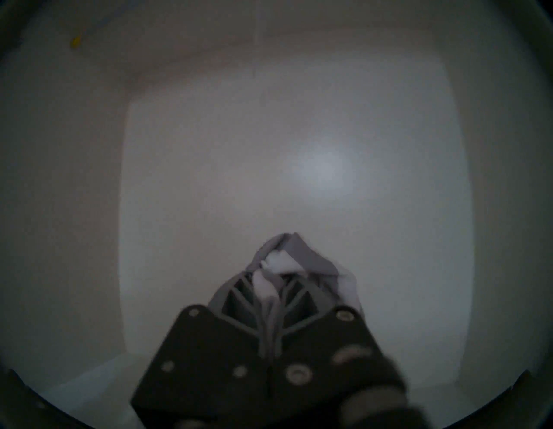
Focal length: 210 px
How far is the spot at (394, 79) to the spot at (74, 283)? Report lengths in metres.
Answer:
approximately 0.943 meters
Does the gap between the lens and the spot at (74, 283) exceed 0.8 meters?
Answer:
no
The spot at (394, 79) and the spot at (127, 179): which is further from the camera?
Answer:
the spot at (127, 179)
please estimate depth for the spot at (238, 110)
Report lengths in metres.
Answer:
approximately 0.530 meters
Say whether the spot at (261, 7) is located less than 0.7 meters from the camera that shot this.
Answer:
yes
For this image, determine the depth of the spot at (156, 255). Report lengths in metres.
Answer:
approximately 0.555 meters
camera to the spot at (349, 95) distance pls
Report lengths in metres.
Answer:
approximately 0.472 meters
